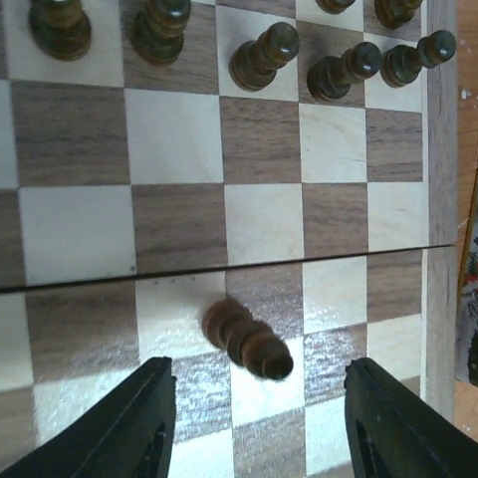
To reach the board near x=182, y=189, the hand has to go left.
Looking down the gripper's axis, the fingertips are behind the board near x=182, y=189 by 0.051 meters.
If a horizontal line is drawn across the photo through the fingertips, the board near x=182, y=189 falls above it.
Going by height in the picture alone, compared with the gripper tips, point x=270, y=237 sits higher.
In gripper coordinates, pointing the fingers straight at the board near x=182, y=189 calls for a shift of 0.026 meters to the left and 0.033 meters up.
